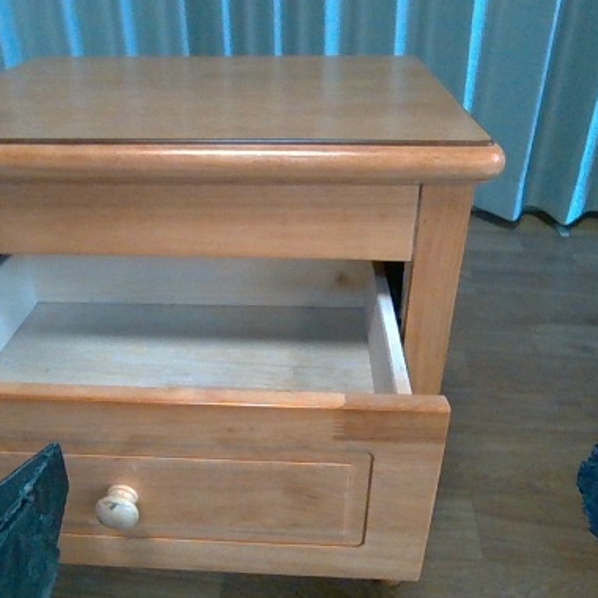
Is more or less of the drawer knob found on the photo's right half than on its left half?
less
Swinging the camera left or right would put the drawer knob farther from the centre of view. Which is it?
right
